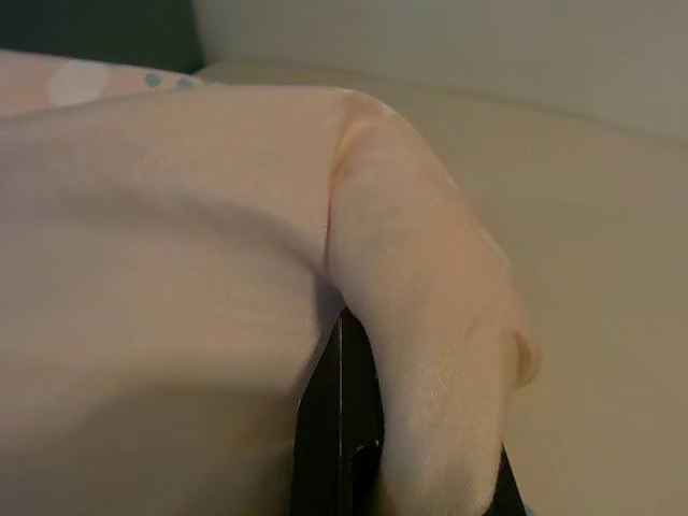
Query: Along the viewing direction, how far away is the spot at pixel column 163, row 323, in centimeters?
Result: 9.9
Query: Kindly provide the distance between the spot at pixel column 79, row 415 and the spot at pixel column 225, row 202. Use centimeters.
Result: 5.3
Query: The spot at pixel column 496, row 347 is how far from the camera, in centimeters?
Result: 7.1
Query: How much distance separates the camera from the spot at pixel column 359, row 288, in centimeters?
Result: 8.6
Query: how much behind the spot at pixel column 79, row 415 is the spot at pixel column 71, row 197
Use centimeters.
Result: 2.3
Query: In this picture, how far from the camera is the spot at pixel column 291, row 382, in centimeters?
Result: 9.8
